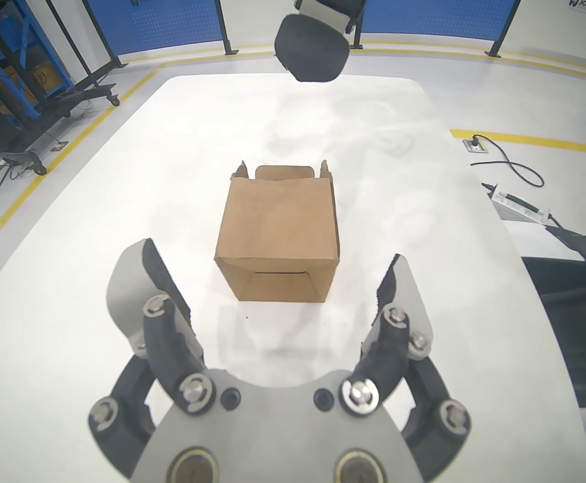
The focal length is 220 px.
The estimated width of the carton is 77 mm.
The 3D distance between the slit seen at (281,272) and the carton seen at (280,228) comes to 31 mm.
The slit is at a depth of 151 mm.
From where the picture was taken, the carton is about 142 mm away.
